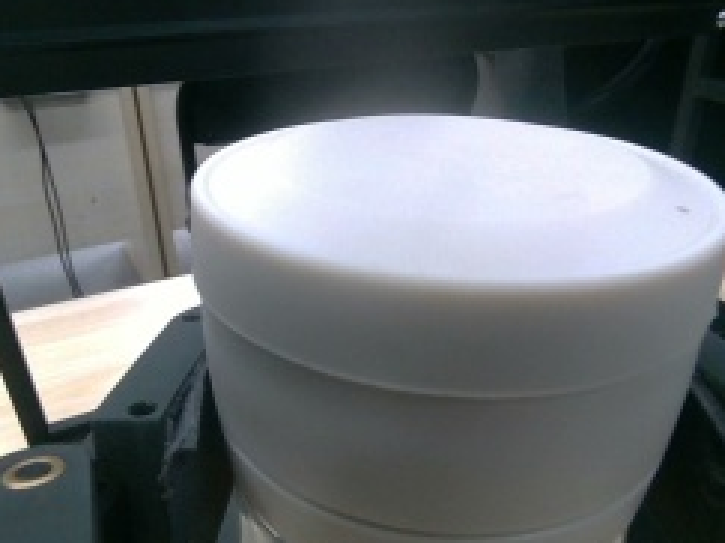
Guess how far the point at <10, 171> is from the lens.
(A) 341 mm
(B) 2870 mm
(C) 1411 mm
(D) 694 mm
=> C
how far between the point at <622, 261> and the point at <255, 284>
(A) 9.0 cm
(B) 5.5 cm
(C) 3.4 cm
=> C
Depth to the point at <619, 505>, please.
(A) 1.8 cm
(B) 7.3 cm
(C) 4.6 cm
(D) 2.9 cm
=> B
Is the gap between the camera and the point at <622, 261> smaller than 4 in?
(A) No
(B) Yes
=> B
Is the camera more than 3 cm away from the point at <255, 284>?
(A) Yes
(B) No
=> A
